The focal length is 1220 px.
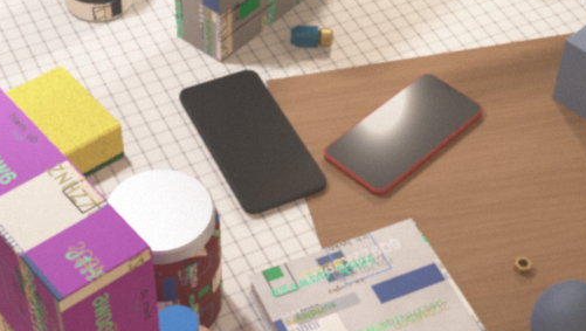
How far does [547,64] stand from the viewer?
1164 millimetres

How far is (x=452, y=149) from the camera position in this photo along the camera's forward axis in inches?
42.80

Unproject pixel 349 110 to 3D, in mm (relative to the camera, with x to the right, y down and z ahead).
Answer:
(51, -50, 1117)

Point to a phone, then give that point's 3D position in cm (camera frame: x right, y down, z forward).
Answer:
[402,133], at (9.8, -2.8, 108.7)

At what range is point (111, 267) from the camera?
24.44 inches

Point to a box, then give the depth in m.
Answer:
[23,252], 0.626 m

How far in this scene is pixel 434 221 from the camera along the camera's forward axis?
3.380ft

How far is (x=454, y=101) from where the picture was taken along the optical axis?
1116 mm

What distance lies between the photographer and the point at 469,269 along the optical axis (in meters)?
0.997

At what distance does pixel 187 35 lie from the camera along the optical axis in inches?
45.98

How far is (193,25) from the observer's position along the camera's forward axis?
115.1 cm
